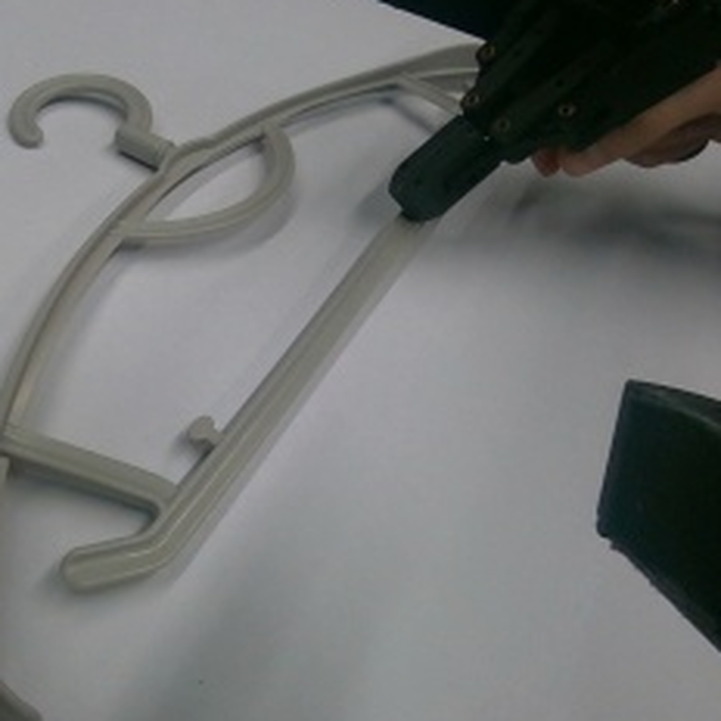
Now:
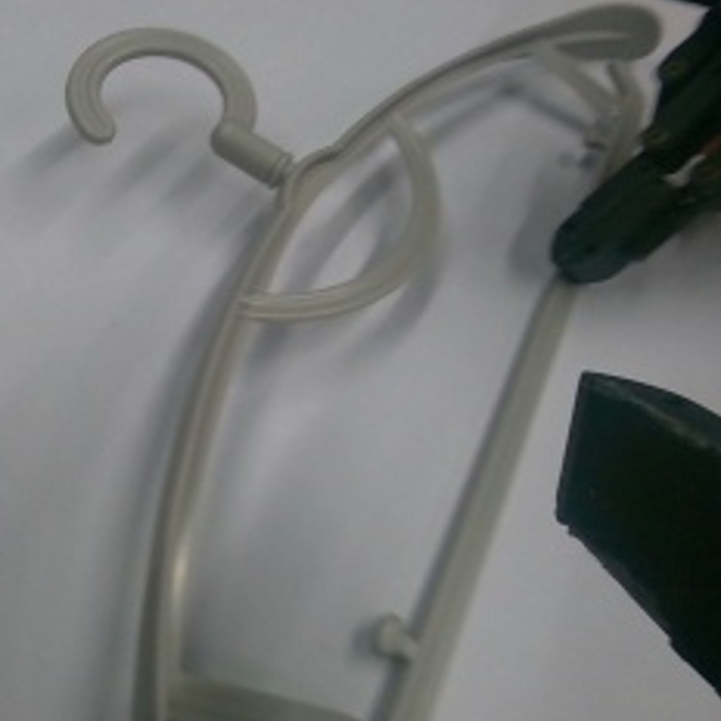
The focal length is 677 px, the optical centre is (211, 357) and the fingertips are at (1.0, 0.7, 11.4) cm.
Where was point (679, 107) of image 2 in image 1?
[488, 80]
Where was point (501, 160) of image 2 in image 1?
[363, 149]
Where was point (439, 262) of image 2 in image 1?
[293, 208]
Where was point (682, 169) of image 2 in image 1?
[490, 128]
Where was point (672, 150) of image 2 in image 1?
[483, 112]
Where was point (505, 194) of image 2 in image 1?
[361, 169]
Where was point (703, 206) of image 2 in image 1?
[504, 153]
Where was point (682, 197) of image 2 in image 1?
[488, 145]
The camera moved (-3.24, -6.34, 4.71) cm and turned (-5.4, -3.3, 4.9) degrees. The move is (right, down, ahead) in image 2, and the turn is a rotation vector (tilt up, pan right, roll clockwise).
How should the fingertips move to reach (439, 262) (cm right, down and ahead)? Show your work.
In image 1: (293, 208)
Lens distortion: small
Corrected for the turn = (293, 208) rotated by (5.4, 3.3, -4.9) degrees = (319, 130)
Shift in y = 130 - 262 = -132 px
Pixels from centre = 130 - 357 = -227 px
Depth = (focal length × move down - pixels from centre × move ahead) / shift = (677 × (-6.34) - (-227) × 4.71) / (-132) = (-4292.18 - (-1069.17)) / (-132) = -3223.01 / (-132) = 24.4 cm
Right of the camera = (x - centre x) × depth / focal length = (439 - 211) × 24.4 / 677 = 8.2 cm
Down from the camera = (y - centre y) × depth / focal length = (262 - 357) × 24.4 / 677 = -3.4 cm
From the fingertips = (right, down, depth) - fingertips = (8.2, -3.4, 24.4) - (1.0, 0.7, 11.4) = (7.2, -4.1, 13.0) cm
Between the fingers? no
